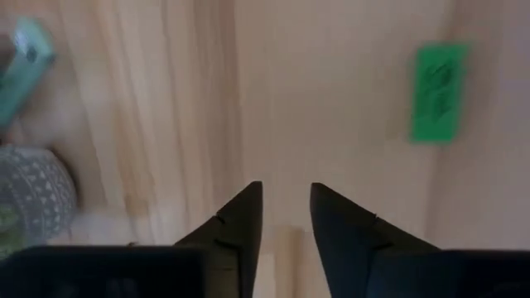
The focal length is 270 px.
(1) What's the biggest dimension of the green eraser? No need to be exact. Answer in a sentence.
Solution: A ruler laid along the green eraser would read about 50 millimeters.
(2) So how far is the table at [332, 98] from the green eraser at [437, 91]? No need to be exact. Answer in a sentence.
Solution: Going straight from the table to the green eraser covers 53 millimeters.
